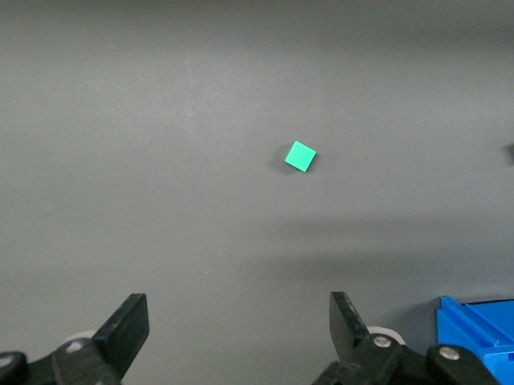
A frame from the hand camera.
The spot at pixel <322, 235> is 0.0 centimeters above the table.
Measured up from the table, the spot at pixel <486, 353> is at 13.3 centimeters.
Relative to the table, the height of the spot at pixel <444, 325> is 2.3 centimeters.
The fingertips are 35.4 centimeters off the table.
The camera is 50.8 centimeters above the table.
